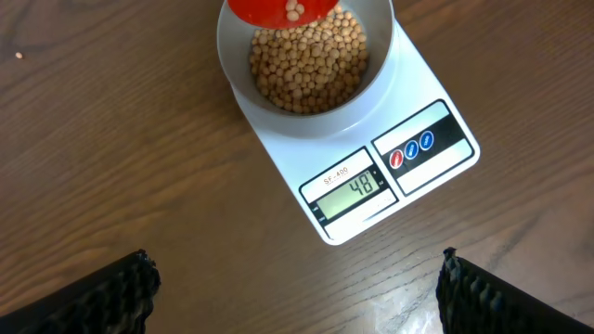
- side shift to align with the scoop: left 1.9 centimeters
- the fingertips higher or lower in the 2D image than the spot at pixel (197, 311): higher
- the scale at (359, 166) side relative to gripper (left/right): right
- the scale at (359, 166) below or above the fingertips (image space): above
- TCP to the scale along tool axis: 15.8 centimeters
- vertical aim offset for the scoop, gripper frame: up 7.5 centimeters
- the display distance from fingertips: 17.0 centimeters
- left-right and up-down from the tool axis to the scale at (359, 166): right 5.1 centimeters and down 3.9 centimeters
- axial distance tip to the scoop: 13.0 centimeters
